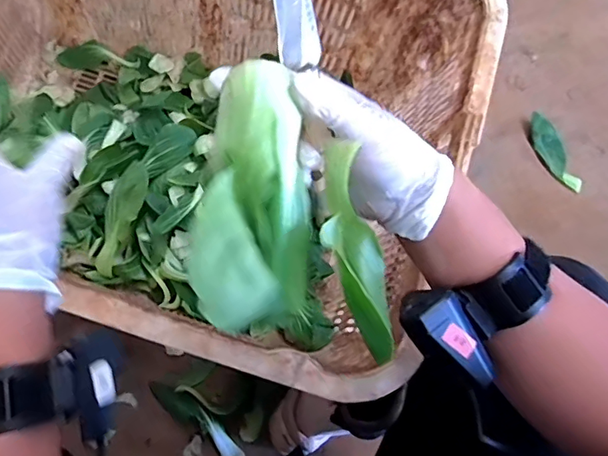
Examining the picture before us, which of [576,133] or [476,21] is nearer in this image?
[476,21]

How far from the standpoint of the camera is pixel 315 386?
0.414 m

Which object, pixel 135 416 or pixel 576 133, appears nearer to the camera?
pixel 135 416

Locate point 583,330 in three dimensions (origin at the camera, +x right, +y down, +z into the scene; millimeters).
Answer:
(171, 64, 332)

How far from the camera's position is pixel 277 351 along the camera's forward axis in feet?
1.372

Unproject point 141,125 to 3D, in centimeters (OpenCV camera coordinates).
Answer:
(-25.5, -15.9, 74.0)

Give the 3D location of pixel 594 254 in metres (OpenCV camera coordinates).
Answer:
(0.473, 0.044, 0.889)

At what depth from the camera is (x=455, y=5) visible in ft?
1.866

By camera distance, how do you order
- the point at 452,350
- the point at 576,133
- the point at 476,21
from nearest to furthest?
the point at 452,350
the point at 476,21
the point at 576,133

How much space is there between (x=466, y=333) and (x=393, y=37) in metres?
0.448

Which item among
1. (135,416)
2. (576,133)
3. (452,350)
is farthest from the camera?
(576,133)

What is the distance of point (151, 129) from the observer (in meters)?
0.744

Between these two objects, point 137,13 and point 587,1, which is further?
point 587,1

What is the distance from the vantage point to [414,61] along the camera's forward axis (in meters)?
0.666

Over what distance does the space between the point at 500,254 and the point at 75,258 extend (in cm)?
59.1

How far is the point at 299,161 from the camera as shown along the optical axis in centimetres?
29.6

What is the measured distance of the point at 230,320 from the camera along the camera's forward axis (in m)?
0.251

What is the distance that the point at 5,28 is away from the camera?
710mm

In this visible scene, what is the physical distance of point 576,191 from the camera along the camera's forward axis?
2.953 ft

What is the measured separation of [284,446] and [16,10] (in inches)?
30.32

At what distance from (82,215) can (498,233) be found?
0.569m

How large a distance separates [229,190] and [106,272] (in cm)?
50.5

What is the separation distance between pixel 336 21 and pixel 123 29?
365 millimetres
